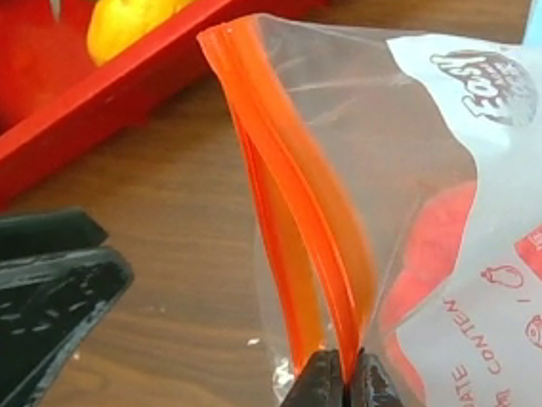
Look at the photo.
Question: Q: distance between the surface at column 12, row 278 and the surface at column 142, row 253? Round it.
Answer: 33 centimeters

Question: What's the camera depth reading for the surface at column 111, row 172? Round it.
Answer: 53 centimeters

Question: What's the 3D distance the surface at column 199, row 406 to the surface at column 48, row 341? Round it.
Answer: 30 centimeters

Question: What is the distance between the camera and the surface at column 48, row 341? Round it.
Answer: 19 centimeters

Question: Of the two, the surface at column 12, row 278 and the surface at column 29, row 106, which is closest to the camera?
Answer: the surface at column 12, row 278

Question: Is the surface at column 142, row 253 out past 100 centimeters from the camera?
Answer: no

